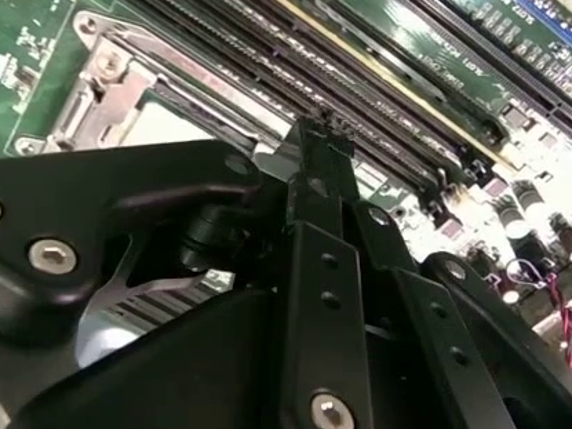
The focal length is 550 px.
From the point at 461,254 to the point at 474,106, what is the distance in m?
0.063

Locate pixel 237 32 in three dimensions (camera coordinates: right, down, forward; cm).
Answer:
(-1.5, -5.6, 16.5)

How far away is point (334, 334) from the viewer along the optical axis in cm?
7.8

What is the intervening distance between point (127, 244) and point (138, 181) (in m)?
0.011

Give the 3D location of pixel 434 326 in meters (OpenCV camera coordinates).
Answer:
(0.024, 0.018, 0.090)

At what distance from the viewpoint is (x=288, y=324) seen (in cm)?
7.7

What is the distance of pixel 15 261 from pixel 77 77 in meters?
0.130

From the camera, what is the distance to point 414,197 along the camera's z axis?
199mm

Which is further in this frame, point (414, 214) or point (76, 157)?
point (414, 214)

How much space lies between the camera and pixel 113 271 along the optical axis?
0.095 m

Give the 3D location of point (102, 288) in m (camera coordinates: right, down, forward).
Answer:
(-0.032, 0.013, 0.094)

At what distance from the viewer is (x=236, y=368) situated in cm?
7.4

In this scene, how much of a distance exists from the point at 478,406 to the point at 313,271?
31 millimetres

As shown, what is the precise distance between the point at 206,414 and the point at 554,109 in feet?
0.482

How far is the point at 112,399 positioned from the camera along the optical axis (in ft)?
0.205

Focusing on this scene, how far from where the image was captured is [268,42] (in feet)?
0.545

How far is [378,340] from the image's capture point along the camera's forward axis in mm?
92

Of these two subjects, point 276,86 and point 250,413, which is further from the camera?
point 276,86

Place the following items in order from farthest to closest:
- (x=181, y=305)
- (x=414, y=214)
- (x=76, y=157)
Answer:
(x=181, y=305) > (x=414, y=214) > (x=76, y=157)

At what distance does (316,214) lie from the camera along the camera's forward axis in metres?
0.111

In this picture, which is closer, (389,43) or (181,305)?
(389,43)

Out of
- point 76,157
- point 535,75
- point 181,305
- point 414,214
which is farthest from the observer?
point 181,305

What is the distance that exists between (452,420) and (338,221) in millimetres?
50
